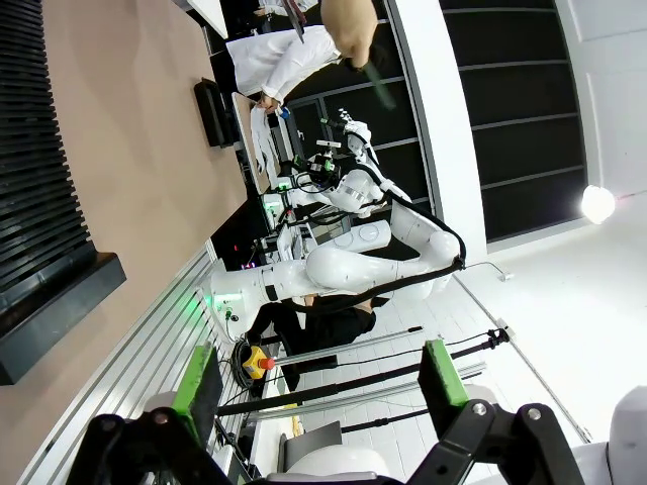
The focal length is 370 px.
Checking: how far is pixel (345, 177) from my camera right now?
Close to 46.3 inches.
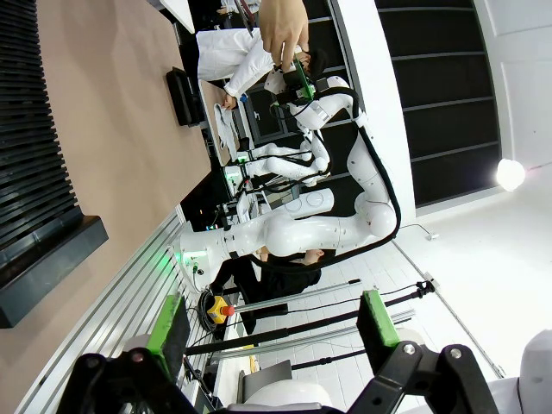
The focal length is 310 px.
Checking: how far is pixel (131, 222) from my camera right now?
Close to 18.5 inches.
